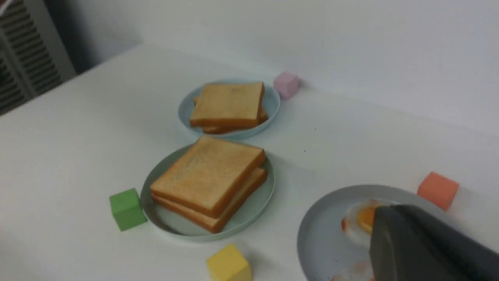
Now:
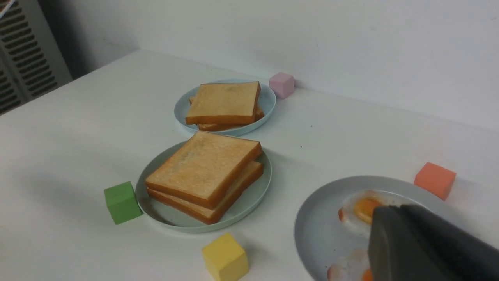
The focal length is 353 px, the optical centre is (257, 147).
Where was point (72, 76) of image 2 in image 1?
[75, 69]
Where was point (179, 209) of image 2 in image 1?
[184, 216]
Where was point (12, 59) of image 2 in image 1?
[15, 53]
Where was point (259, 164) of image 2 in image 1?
[262, 170]
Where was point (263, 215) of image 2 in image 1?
[267, 223]
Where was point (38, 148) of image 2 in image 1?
[43, 149]
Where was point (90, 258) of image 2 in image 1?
[96, 265]
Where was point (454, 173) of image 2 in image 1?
[457, 184]
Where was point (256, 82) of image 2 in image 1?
[260, 83]
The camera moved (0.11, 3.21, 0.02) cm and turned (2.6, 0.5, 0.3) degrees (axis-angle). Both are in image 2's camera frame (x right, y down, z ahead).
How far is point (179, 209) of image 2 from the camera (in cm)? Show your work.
Same point in image 1: (184, 216)
Lens distortion: small
Corrected for the turn = (184, 216) rotated by (-2.6, -0.5, -0.3) degrees = (180, 233)
Parallax in y = 233 - 209 = 24 px
Pixels from centre = 233 - 147 = 86 px
Depth = (focal length × move down - pixels from centre × move ahead) / parallax = (353 × 3.21 - 86 × 0.02) / 24 = (1133.13 - 1.72) / 24 = 1131.41 / 24 = 47.1 cm
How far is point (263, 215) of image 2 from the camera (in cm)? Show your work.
Same point in image 1: (267, 223)
Lens distortion: small
Corrected for the turn = (267, 223) rotated by (-2.6, -0.5, -0.3) degrees = (264, 240)
Parallax in y = 240 - 215 = 25 px
Pixels from centre = 240 - 147 = 93 px
Depth = (focal length × move down - pixels from centre × move ahead) / parallax = (353 × 3.21 - 93 × 0.02) / 25 = (1133.13 - 1.86) / 25 = 1131.27 / 25 = 45.3 cm
